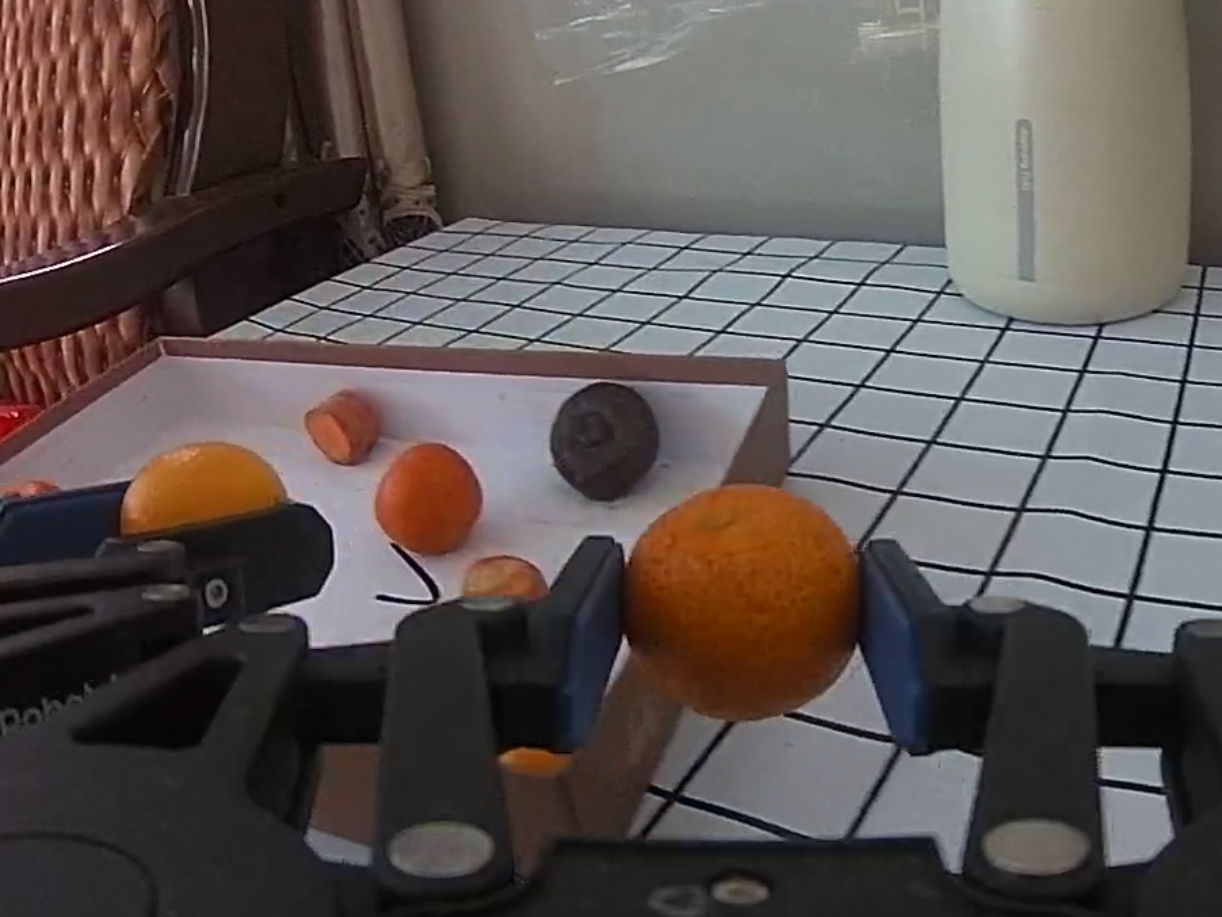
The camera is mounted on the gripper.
Can the hand, opened 8 cm, get around the dark fruit at (604,439)? -> Yes
how far away is the orange fruit at (740,591) from the camera in this shot
(Unit: cm) No need to be exact. -> Approximately 13 cm
